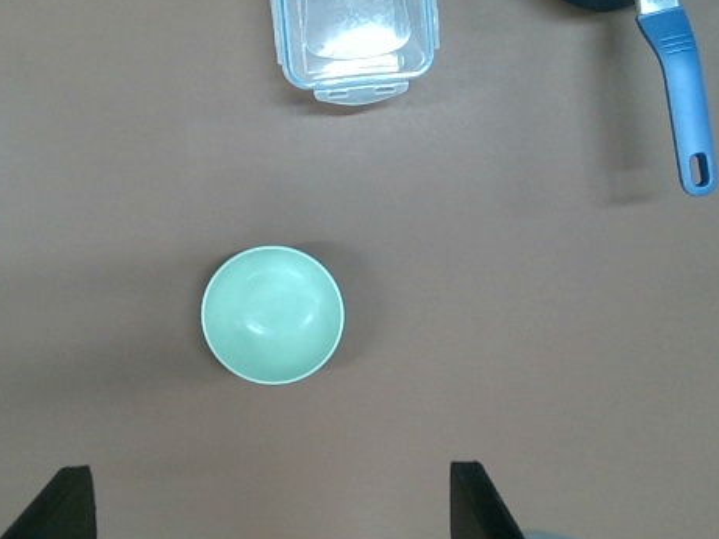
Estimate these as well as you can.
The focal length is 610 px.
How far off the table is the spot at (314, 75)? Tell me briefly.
It's 5.3 cm up.
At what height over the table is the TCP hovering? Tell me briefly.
I'd estimate 44.7 cm.
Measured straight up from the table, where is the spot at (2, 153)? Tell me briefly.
It's 0.0 cm up.
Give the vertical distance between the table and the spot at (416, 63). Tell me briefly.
Its height is 5.6 cm.
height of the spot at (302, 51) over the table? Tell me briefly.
Its height is 4.8 cm.
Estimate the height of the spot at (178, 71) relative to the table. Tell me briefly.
Its height is 0.0 cm.
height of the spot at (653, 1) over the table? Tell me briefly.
It's 6.2 cm up.
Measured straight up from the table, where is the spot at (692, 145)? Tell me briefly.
Its height is 8.7 cm.
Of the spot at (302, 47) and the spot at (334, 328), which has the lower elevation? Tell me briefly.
It's the spot at (334, 328).
